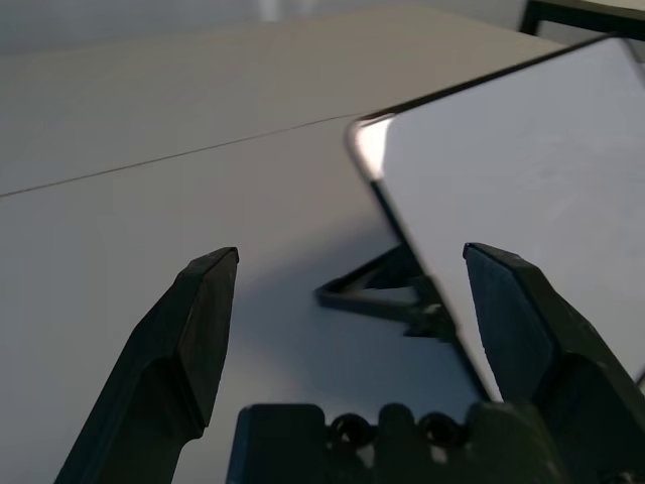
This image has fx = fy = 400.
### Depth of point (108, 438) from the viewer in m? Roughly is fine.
~0.06 m

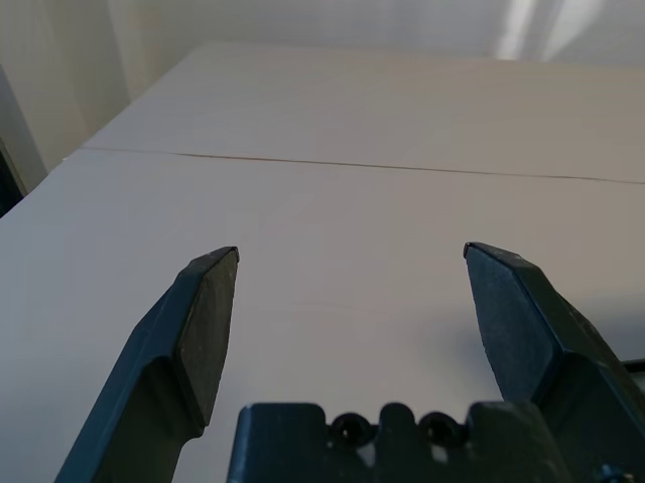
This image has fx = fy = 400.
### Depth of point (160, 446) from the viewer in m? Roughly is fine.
~0.08 m

